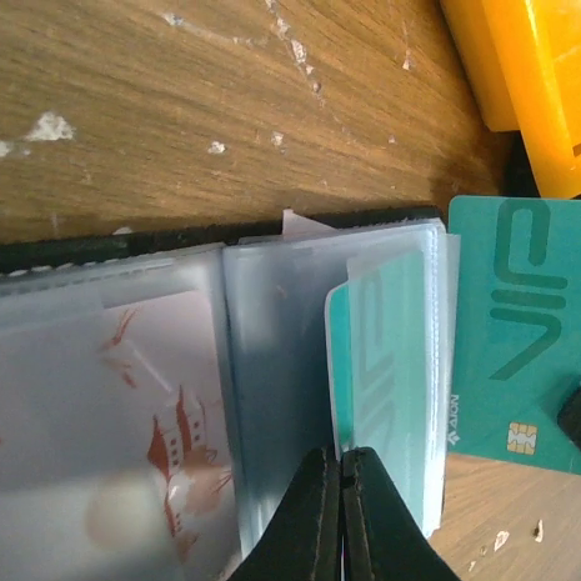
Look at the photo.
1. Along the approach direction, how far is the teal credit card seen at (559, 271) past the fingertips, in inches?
2.0 inches
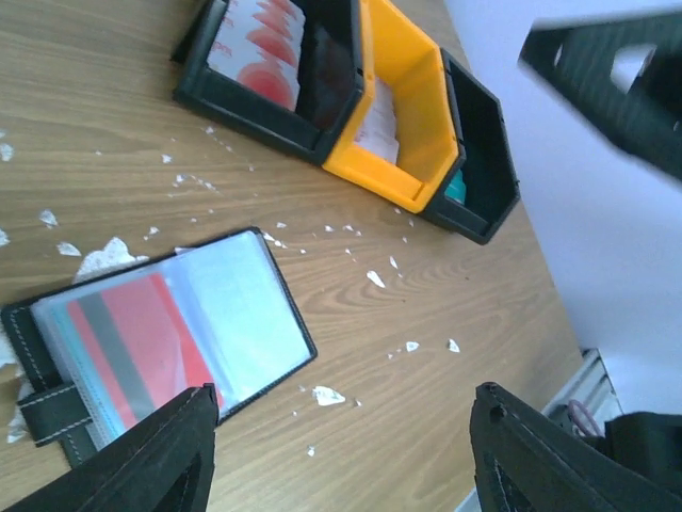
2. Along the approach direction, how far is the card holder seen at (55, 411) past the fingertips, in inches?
2.5 inches
